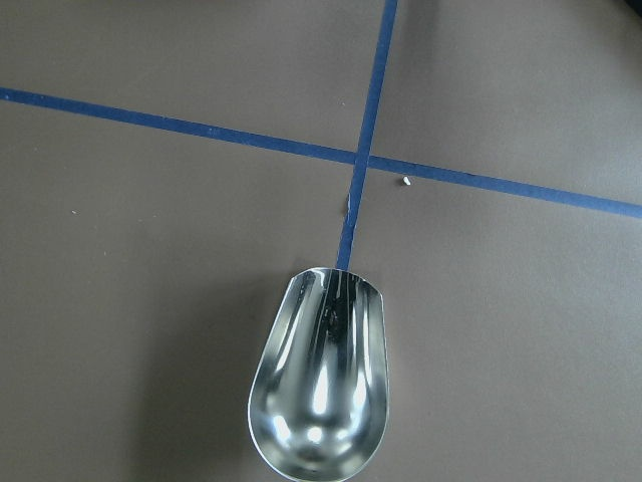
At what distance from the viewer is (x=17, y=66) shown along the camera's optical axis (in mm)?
368

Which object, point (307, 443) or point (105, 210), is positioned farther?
point (105, 210)

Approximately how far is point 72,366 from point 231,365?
0.401ft

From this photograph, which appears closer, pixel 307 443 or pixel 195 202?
pixel 307 443

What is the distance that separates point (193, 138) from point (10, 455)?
11.12 inches

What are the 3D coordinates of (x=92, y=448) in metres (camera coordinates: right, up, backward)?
(-0.176, -0.161, -0.356)

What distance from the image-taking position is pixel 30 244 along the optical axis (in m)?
0.36

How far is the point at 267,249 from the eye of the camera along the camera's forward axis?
36.5 centimetres

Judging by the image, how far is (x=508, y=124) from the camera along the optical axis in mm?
372

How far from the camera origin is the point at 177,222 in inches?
14.36

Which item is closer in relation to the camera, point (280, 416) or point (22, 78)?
point (280, 416)

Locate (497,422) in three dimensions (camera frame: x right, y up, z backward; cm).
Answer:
(13.6, -14.3, -36.2)

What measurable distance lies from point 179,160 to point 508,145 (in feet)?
0.86

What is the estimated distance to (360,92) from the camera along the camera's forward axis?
1.219ft

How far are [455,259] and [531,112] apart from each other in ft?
0.44

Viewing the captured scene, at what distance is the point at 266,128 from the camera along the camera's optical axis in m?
0.37

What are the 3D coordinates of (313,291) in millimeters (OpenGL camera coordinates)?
(-7, -40, -352)

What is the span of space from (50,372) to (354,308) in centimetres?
24.0

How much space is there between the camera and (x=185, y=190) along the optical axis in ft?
1.20

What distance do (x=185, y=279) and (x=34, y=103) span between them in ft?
0.60

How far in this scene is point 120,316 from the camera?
0.36m
